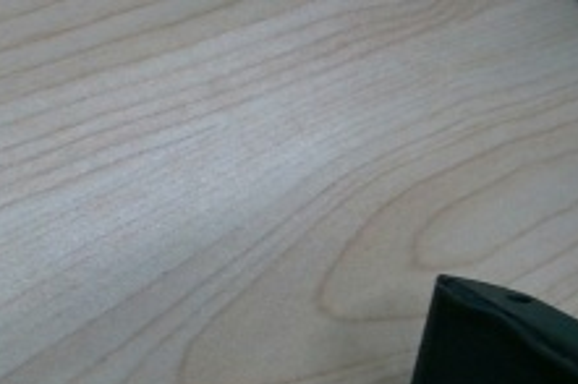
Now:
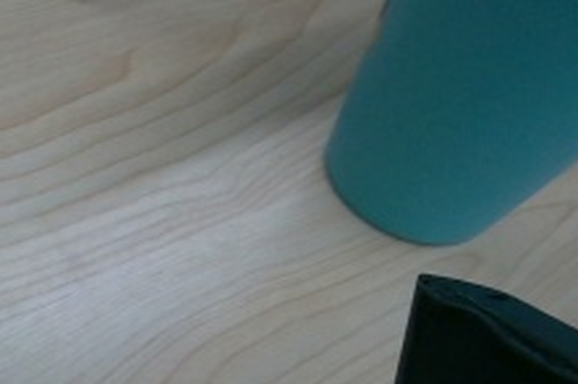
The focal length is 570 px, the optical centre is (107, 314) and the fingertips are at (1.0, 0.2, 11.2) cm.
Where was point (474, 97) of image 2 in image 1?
out of view
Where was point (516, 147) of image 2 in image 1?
out of view
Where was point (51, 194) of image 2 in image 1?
[180, 2]
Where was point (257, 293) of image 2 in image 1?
[474, 128]
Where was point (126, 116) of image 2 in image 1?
out of view
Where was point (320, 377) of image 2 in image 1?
[572, 240]
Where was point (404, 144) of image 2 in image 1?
out of view
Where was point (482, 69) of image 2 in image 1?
out of view
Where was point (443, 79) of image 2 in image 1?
out of view
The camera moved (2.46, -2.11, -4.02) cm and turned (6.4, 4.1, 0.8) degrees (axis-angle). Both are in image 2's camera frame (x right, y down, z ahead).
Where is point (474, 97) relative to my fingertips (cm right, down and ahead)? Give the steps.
Same point in image 1: out of view, so can't triangulate
Depth by eye ≈ 14.6 cm
Right of the camera = (x - centre x) × depth / focal length = (474 - 107) × 14.6 / 570 = 9.4 cm
Down from the camera = (y - centre y) × depth / focal length = (97 - 314) × 14.6 / 570 = -5.6 cm
Offset = (right, down, depth) - fingertips = (9.4, -5.6, 14.6) - (1.0, 0.2, 11.2) = (8.4, -5.8, 3.4) cm
Would the fingertips close on that exact spot? no
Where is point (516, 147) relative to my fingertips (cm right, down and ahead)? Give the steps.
Same point in image 1: out of view, so can't triangulate
Depth by eye ≈ 15.2 cm
Right of the camera = (x - centre x) × depth / focal length = (516 - 107) × 15.2 / 570 = 10.9 cm
Down from the camera = (y - centre y) × depth / focal length = (147 - 314) × 15.2 / 570 = -4.5 cm
Offset = (right, down, depth) - fingertips = (10.9, -4.5, 15.2) - (1.0, 0.2, 11.2) = (9.9, -4.7, 4.0) cm
Would the fingertips close on that exact spot? no
